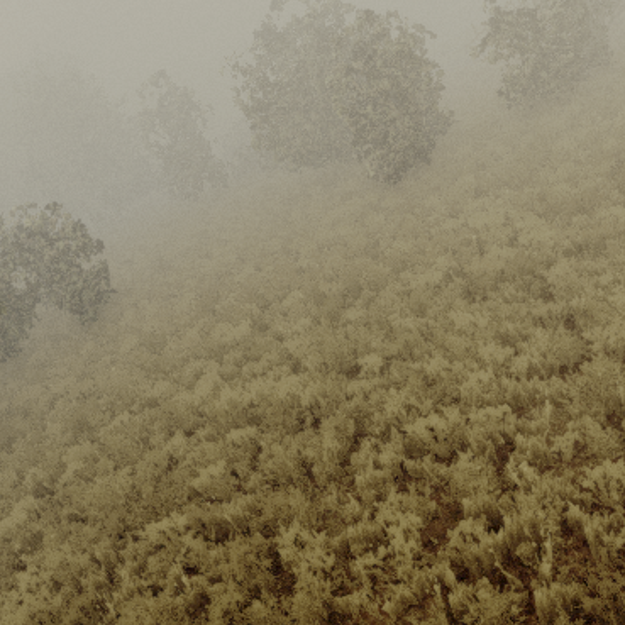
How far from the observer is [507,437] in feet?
20.7

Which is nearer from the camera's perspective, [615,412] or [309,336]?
[615,412]

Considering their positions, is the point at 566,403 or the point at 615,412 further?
the point at 566,403

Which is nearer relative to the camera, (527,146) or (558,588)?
(558,588)

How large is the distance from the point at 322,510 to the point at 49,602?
10.9 ft

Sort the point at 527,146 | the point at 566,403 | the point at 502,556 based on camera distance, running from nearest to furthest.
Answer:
the point at 502,556, the point at 566,403, the point at 527,146

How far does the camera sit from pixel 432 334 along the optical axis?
9.00 m

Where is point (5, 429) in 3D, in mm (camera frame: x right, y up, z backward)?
(-6735, -2560, -11152)

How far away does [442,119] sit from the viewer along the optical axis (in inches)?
748

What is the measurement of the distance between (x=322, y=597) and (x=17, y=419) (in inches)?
410

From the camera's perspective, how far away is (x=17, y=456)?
10.1 metres

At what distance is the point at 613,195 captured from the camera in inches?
414

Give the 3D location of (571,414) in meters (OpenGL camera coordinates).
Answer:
(2.77, -1.12, -6.11)

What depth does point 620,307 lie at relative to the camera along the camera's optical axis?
23.6 ft

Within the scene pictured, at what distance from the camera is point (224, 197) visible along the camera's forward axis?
102 ft

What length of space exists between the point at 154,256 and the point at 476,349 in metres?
19.3

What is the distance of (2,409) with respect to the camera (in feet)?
43.1

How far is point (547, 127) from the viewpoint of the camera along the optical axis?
15.8 metres

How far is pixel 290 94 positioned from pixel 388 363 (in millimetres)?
15812

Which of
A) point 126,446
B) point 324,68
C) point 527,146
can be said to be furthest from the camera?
point 324,68

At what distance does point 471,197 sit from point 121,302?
441 inches
